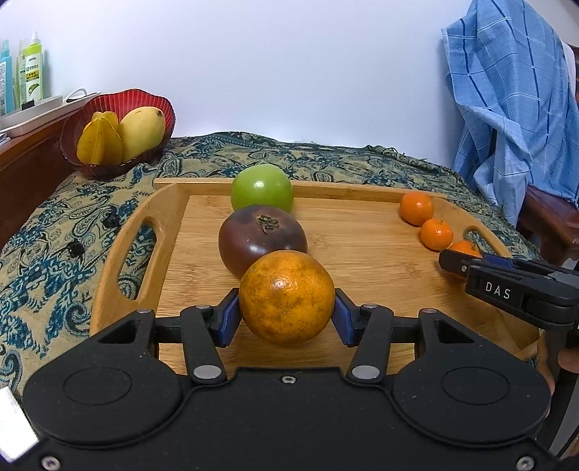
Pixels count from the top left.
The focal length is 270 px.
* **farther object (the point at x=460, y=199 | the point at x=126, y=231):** point at x=460, y=199
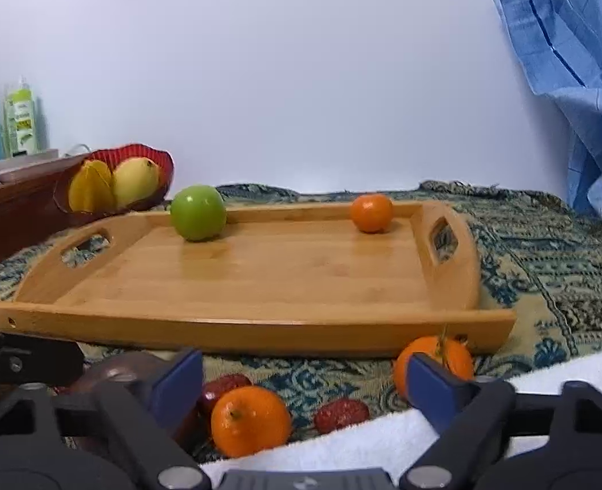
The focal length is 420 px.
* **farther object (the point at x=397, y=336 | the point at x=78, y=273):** point at x=78, y=273
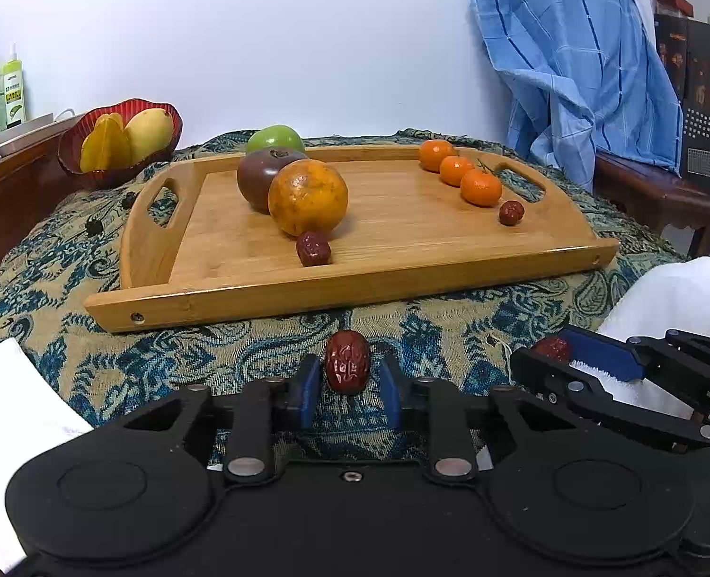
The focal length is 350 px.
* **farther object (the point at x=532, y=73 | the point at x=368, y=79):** point at x=368, y=79
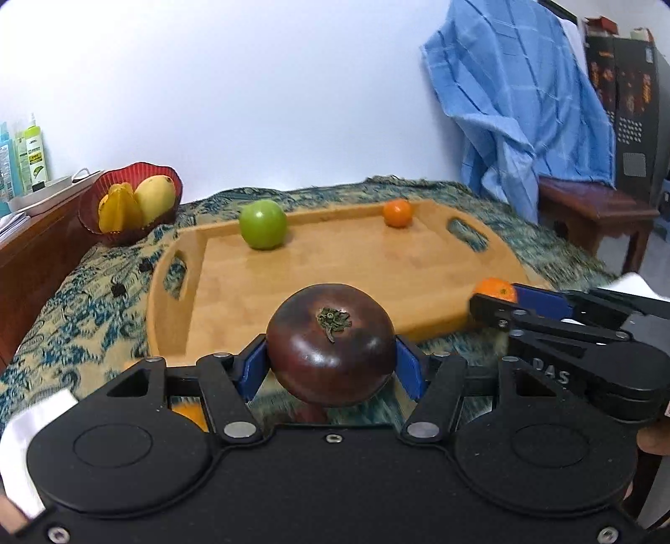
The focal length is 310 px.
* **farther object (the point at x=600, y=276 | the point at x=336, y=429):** point at x=600, y=276
